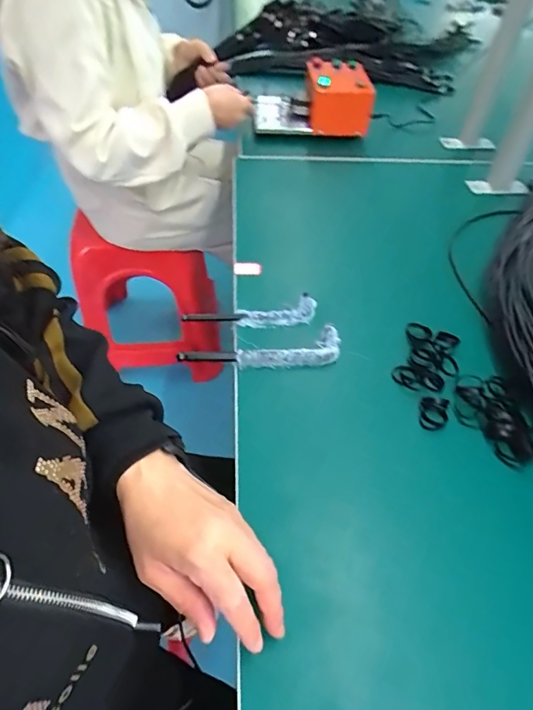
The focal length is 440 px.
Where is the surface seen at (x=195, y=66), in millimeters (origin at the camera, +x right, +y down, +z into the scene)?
(-139, -565, 868)

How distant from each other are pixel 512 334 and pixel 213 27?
8.700 feet

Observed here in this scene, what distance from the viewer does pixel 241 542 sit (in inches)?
11.51

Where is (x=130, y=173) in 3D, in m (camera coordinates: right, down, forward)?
(-0.235, -0.313, 0.762)

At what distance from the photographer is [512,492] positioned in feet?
1.375

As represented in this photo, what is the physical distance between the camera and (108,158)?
0.732 m

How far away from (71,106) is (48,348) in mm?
502

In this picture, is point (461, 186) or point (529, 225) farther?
point (461, 186)

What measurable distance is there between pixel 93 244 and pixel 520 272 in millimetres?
908

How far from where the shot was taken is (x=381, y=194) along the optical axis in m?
0.828

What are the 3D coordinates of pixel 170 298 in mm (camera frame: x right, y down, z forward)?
(-336, -199, 1552)

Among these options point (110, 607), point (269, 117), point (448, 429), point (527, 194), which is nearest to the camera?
point (110, 607)

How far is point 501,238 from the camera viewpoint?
655 millimetres

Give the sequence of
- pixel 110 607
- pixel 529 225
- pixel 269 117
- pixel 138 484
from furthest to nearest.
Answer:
pixel 269 117
pixel 529 225
pixel 138 484
pixel 110 607

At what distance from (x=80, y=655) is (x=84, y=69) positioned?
28.79 inches

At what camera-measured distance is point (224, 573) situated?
11.07 inches

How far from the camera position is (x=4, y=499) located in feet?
0.704

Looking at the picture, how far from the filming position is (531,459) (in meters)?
0.420

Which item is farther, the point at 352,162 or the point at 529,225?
the point at 352,162

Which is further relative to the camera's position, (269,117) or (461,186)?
(269,117)

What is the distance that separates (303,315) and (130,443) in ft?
0.904

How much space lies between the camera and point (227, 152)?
1037mm

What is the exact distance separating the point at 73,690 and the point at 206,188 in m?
0.935
